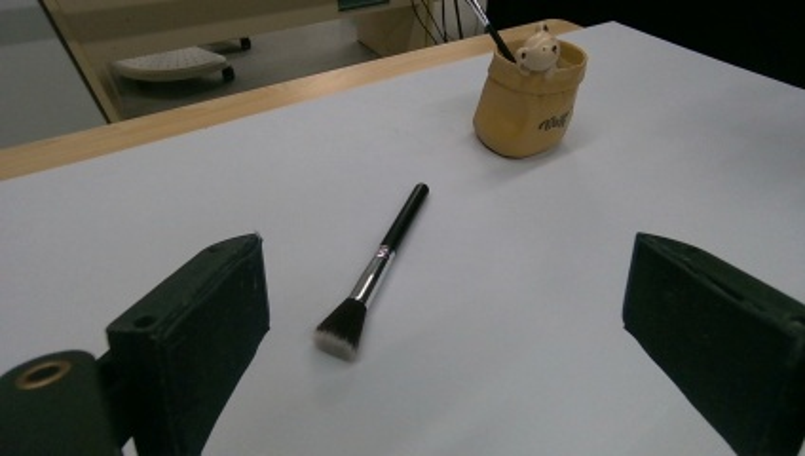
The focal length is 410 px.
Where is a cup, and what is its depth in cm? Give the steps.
Position in the image: (524, 111)
Endpoints: (485, 83), (572, 110)
Apparent size = sqrt((572 - 485)**2 + (110 - 83)**2) = 91 px
True size ~ 7.6 cm
Depth = focal length * true size / apparent size = 410 * 7.6 / 91 = 34.2 cm
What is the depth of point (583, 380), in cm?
21.5
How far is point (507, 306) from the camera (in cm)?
24.8
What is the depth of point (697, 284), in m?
0.073
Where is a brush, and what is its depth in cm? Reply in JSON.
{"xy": [336, 337], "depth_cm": 21.6}
